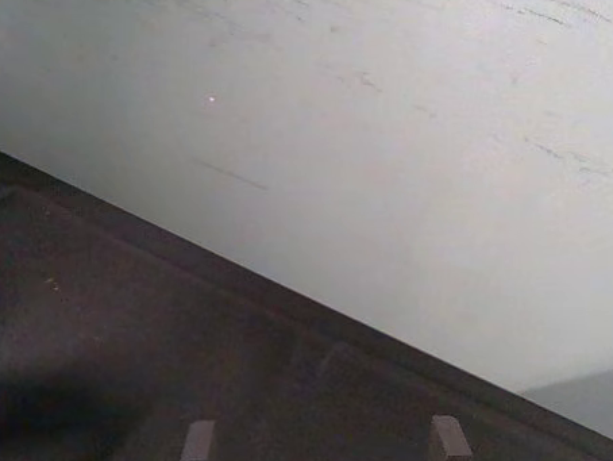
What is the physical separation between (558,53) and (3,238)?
22.54 inches

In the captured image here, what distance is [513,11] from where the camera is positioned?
0.588m

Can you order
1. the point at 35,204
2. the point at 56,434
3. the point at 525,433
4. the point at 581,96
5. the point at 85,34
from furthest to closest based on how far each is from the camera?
the point at 85,34
the point at 581,96
the point at 35,204
the point at 525,433
the point at 56,434

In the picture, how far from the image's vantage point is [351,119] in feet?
2.210

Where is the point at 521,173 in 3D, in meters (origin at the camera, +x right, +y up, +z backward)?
(0.255, 0.067, -0.640)

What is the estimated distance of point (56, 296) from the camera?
339 mm

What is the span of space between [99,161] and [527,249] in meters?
0.614

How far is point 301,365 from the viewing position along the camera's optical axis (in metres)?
0.359

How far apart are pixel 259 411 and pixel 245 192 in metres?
0.464

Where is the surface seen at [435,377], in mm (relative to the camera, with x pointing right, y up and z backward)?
(94, -108, -392)

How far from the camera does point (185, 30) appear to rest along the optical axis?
0.695 metres

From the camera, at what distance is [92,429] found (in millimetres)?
263

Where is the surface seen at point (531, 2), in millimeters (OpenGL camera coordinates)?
(241, 245, -581)

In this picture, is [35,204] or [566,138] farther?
[566,138]

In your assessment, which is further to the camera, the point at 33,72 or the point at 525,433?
the point at 33,72

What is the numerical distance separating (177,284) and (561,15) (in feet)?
1.614

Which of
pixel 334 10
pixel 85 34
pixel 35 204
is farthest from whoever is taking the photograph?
pixel 85 34

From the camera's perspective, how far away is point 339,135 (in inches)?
26.94

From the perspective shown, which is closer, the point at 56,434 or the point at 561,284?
the point at 56,434

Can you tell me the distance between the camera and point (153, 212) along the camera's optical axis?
796 mm

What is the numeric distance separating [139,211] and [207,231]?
113mm

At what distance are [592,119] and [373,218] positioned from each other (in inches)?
10.81

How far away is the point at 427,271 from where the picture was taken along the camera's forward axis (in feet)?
2.332
